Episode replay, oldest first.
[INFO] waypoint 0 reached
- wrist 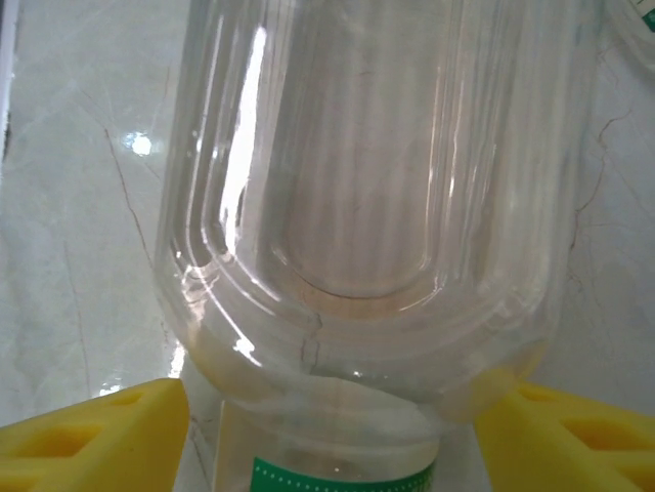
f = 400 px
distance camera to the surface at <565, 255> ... 10.0 cm
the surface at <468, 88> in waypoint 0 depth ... 10.1 cm
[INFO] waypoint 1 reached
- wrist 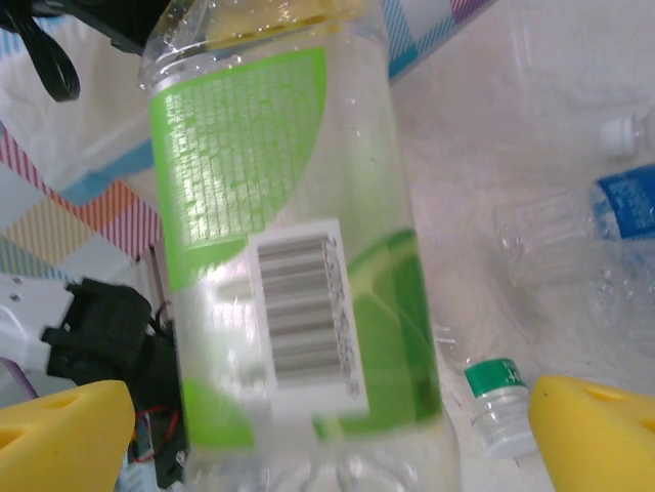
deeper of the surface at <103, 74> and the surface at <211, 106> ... the surface at <103, 74>
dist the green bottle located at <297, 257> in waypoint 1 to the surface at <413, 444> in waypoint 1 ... 3.9 cm
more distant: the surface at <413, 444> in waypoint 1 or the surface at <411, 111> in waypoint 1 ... the surface at <411, 111> in waypoint 1
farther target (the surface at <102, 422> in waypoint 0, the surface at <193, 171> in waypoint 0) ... the surface at <193, 171> in waypoint 0
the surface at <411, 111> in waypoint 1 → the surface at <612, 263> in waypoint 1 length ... 33.3 cm
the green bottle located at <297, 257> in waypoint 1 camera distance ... 7.2 cm
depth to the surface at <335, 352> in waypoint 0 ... 9.1 cm
